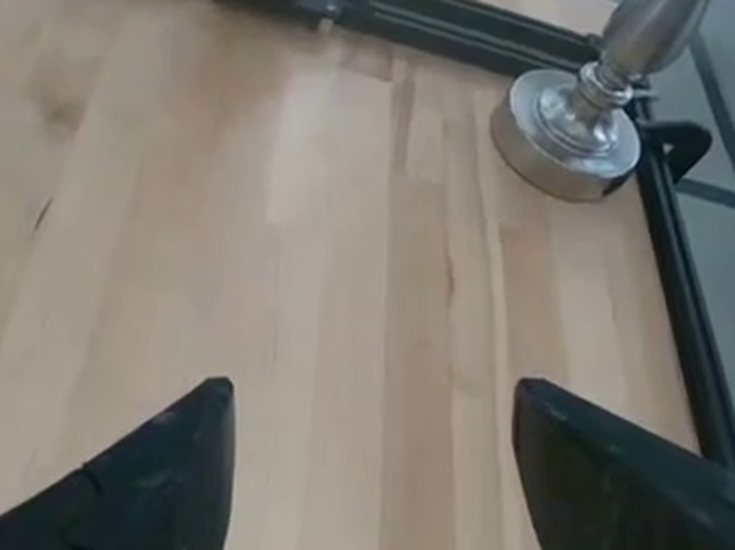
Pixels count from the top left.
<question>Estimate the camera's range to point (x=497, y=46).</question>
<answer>27 inches</answer>
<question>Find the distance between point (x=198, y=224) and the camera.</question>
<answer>19 inches</answer>
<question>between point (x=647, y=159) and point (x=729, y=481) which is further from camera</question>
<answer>point (x=647, y=159)</answer>
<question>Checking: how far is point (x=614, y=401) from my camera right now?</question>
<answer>21 inches</answer>
